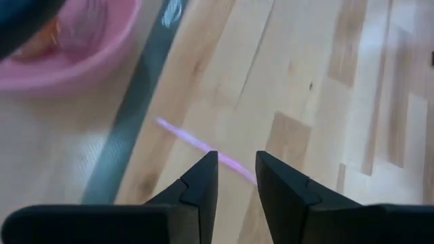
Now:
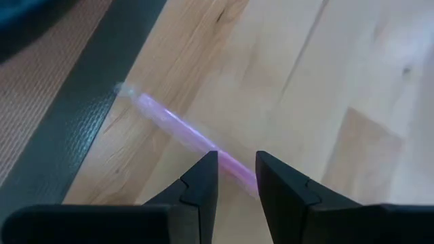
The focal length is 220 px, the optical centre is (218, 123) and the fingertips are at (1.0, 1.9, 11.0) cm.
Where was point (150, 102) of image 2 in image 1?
[162, 121]
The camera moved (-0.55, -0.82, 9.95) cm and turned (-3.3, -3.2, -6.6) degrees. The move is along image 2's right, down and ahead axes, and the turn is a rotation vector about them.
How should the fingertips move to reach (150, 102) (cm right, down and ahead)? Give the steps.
Same point in image 1: (162, 121)
Lens distortion: small
Without the rotation = (162, 121) rotated by (3.3, 3.2, 6.6) degrees = (176, 103)
Disparity in x = 176 - 150 = 26 px
Pixels from centre = 176 - 218 = -42 px
Depth = (focal length * move right - pixels from centre * move ahead) / disparity = (220 * (-0.55) - (-42) * 9.95) / 26 = (-121 - (-417.9)) / 26 = 296.9 / 26 = 11.4 cm
Right of the camera = (x - centre x) * depth / focal length = (150 - 218) * 11.4 / 220 = -3.5 cm
Down from the camera = (y - centre y) * depth / focal length = (102 - 123) * 11.4 / 220 = -1.1 cm
Offset = (right, down, depth) - fingertips = (-3.5, -1.1, 11.4) - (1.0, 1.9, 11.0) = (-4.5, -3.0, 0.4) cm
Between the fingers? no
